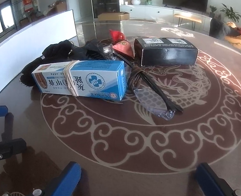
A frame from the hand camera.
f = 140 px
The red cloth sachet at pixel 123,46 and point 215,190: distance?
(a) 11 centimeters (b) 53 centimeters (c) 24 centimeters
c
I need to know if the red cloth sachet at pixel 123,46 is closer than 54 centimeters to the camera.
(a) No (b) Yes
b
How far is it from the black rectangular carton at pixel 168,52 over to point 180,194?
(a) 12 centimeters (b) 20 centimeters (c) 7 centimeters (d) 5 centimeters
b
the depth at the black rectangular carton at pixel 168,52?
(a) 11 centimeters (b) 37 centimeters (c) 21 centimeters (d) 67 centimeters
c
